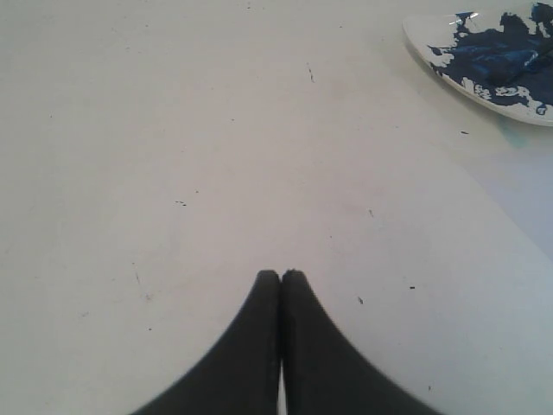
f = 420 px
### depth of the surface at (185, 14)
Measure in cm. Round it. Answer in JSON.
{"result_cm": 57}

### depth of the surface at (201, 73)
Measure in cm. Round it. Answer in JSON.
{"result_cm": 46}

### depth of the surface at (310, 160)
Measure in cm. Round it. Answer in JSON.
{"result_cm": 36}

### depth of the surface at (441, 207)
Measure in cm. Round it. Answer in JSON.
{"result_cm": 33}

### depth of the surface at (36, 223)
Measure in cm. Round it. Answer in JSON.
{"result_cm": 30}

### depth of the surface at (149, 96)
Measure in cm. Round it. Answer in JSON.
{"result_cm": 42}

